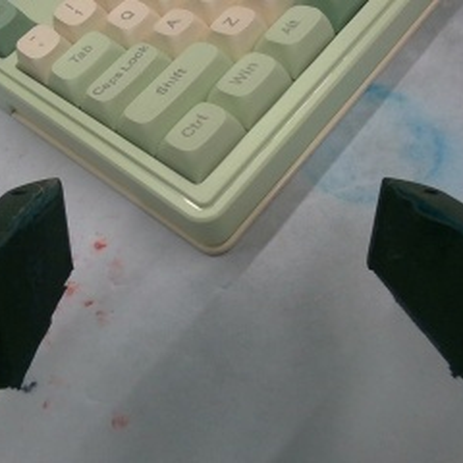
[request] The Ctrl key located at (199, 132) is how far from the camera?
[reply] 12.1 centimetres
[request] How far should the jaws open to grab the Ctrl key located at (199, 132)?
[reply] 2.2 centimetres
